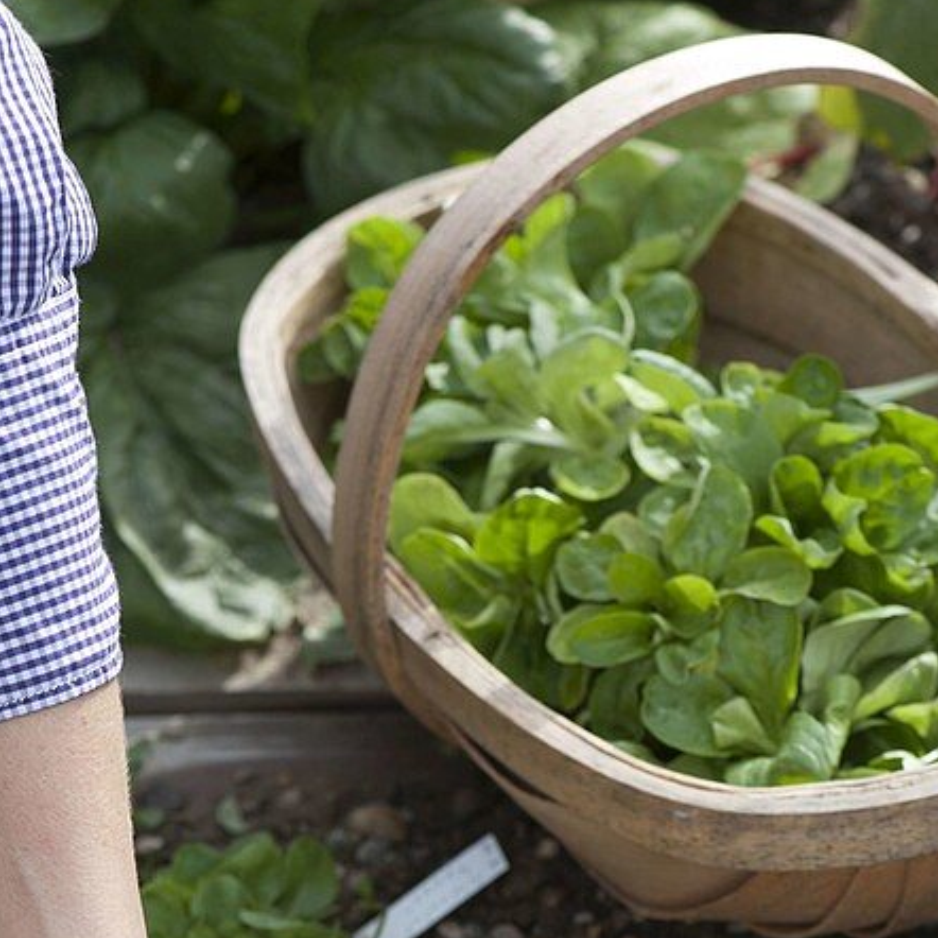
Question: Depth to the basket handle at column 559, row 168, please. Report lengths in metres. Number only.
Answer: 1.26

